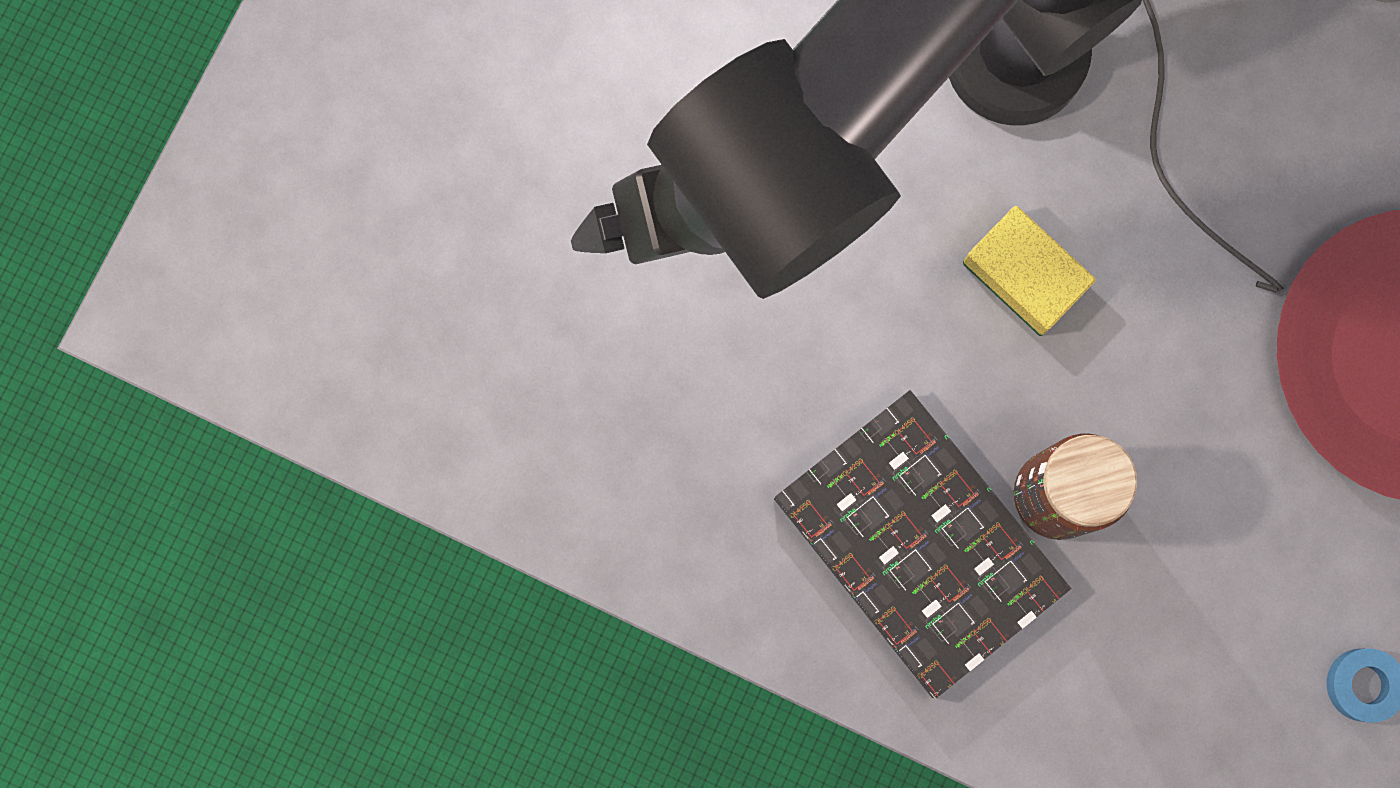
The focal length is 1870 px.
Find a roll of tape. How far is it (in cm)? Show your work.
Pixel: (1346, 695)
Endpoints: (1363, 648), (1363, 721)
Size in pixels = 721 - 648 = 73 px
Physical size ≈ 6.1 cm
Depth = focal length × physical size / size in pixels = 1870 × 6.1 / 73 = 156.3 cm
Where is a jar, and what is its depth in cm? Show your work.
Pixel: (1075, 487)
Endpoints: (1060, 441), (1090, 532)
Size in pixels = √((1090 - 1060)² + (532 - 441)²) = 96 px
Physical size ≈ 7.6 cm
Depth = focal length × physical size / size in pixels = 1870 × 7.6 / 96 = 148.0 cm
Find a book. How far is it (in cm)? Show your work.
Pixel: (922, 544)
Endpoints: (842, 444), (1002, 644)
Size in pixels = √((1002 - 842)² + (644 - 444)²) = 256 px
Physical size ≈ 21.7 cm
Depth = focal length × physical size / size in pixels = 1870 × 21.7 / 256 = 158.5 cm
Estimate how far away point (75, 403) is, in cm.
254.4
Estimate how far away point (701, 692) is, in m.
2.49
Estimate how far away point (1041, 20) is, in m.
1.46
